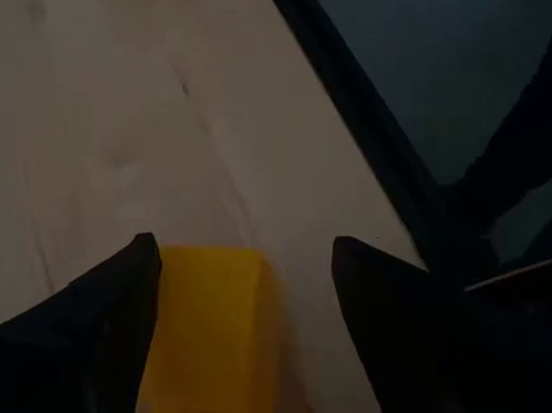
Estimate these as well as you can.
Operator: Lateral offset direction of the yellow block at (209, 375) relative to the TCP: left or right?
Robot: Left.
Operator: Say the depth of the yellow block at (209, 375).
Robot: 107mm.
